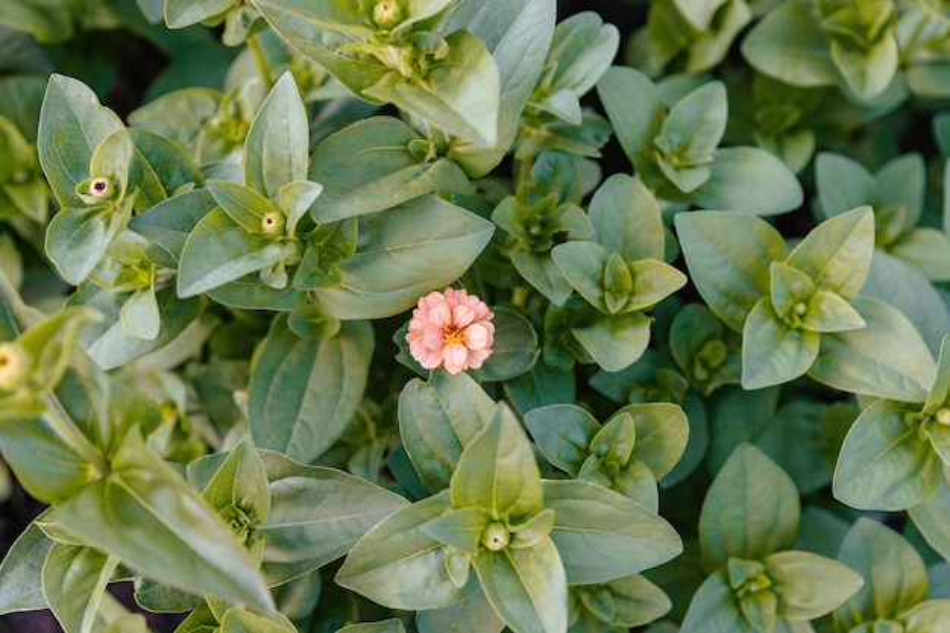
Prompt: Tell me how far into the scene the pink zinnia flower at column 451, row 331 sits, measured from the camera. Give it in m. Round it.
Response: Roughly 0.62 m from the viewpoint.

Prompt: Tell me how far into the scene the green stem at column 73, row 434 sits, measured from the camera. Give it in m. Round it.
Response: Roughly 0.54 m from the viewpoint.

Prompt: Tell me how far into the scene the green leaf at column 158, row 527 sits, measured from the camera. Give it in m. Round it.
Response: Roughly 0.53 m from the viewpoint.

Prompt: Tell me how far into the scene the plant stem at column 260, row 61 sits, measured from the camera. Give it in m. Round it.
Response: Roughly 0.72 m from the viewpoint.

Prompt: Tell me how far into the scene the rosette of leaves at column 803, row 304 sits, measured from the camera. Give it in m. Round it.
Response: Roughly 0.67 m from the viewpoint.

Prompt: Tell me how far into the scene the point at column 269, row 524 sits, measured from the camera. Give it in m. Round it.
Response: Roughly 0.62 m from the viewpoint.

